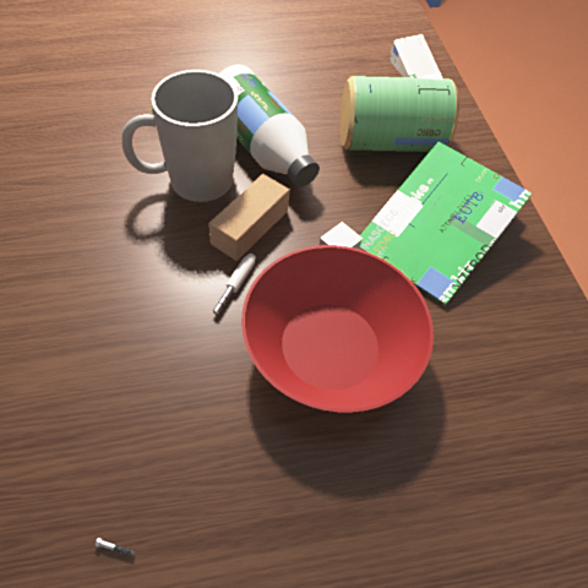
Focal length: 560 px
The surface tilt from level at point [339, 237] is 0°.
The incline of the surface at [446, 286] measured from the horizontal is 17°.
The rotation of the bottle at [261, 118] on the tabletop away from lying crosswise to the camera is 57°.
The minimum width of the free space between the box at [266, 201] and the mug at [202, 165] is 2.9 centimeters.
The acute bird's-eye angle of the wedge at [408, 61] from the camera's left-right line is 68°.
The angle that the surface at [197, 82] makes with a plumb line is 1°.
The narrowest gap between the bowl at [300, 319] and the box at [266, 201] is 4.8 centimeters.
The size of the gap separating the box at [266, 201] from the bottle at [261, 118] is 1.5 centimeters.
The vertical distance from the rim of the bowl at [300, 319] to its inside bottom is 4.2 centimeters.
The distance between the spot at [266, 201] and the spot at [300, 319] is 12.0 centimeters.
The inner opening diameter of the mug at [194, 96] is 7.2 centimeters.
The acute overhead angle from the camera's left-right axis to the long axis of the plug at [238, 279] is 65°.
